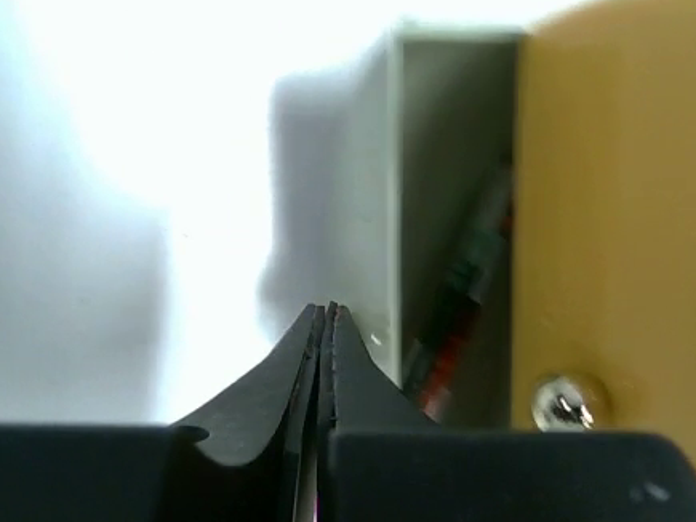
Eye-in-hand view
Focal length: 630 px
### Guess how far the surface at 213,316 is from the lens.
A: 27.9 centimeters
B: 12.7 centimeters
A

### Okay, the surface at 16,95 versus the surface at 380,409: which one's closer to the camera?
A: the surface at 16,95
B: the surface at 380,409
B

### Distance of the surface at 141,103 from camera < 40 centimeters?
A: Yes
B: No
A

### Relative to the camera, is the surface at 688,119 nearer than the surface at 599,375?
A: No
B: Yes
B

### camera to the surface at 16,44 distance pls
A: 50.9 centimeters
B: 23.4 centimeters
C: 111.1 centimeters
B

